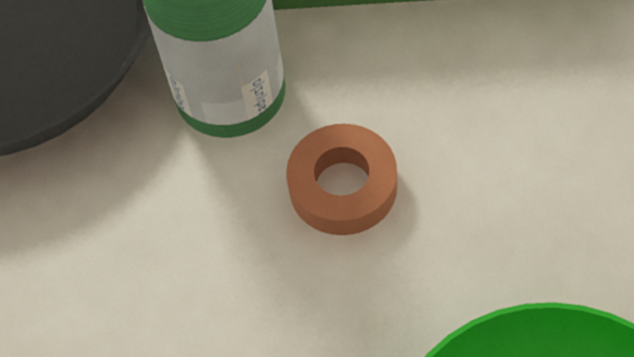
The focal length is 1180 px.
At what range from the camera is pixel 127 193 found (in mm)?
701

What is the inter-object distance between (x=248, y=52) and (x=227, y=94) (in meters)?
0.034

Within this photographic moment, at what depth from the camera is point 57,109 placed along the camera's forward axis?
72.8 cm

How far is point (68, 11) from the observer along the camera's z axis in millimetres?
764

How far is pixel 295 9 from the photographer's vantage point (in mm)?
758

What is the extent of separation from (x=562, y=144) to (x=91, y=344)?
29.5 cm

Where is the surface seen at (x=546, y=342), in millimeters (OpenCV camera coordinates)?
(121, 86, 615)

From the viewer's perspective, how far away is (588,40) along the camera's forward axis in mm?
731

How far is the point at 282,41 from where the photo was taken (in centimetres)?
74.6

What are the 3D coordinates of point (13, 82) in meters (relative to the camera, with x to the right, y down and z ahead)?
(-0.188, -0.059, 0.740)

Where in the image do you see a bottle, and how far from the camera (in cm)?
(213, 23), 61.5 cm

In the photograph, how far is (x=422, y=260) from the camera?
0.666m

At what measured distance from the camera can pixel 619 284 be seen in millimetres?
651
